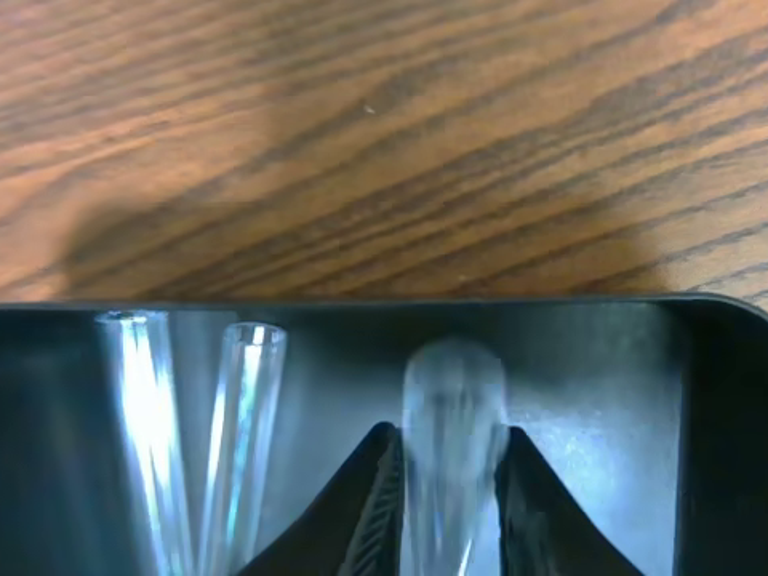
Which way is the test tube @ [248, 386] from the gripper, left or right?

Left

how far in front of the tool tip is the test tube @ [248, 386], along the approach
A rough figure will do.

About 5 cm

